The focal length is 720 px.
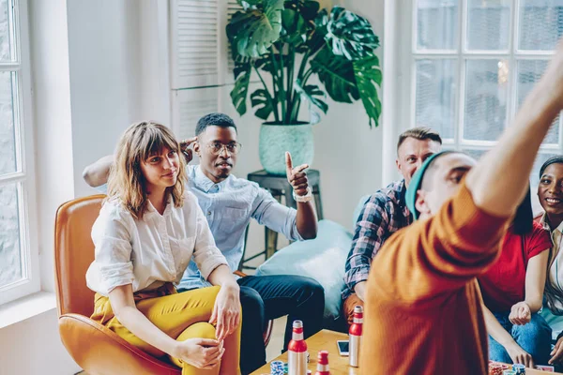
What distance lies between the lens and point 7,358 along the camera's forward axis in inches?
111

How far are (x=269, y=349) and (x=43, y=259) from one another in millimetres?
1155

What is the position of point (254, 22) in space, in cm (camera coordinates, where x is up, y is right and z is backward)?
(83, -13, -359)

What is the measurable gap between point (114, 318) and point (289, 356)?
22.5 inches

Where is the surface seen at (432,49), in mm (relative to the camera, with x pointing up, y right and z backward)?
(705, 767, -3656)

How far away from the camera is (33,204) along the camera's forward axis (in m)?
3.08

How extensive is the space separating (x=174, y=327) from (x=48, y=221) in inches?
46.1

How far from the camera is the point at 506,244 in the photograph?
2.72m

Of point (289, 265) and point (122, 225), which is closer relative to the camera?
point (122, 225)

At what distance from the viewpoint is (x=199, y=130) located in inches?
117

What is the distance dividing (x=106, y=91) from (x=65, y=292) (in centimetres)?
107

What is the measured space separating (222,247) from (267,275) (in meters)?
0.25

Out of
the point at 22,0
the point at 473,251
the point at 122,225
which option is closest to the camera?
the point at 473,251

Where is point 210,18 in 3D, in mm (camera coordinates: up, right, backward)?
(871, -364, -3691)

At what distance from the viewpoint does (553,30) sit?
133 inches

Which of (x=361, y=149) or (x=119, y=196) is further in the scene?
(x=361, y=149)

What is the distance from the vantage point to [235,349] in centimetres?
230

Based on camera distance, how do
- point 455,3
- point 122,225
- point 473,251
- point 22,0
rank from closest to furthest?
point 473,251, point 122,225, point 22,0, point 455,3

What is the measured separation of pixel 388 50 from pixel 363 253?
1.32 metres

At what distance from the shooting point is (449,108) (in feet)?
12.1

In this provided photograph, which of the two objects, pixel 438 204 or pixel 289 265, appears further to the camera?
pixel 289 265

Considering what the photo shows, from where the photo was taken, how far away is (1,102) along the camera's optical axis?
292cm

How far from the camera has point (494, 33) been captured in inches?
138
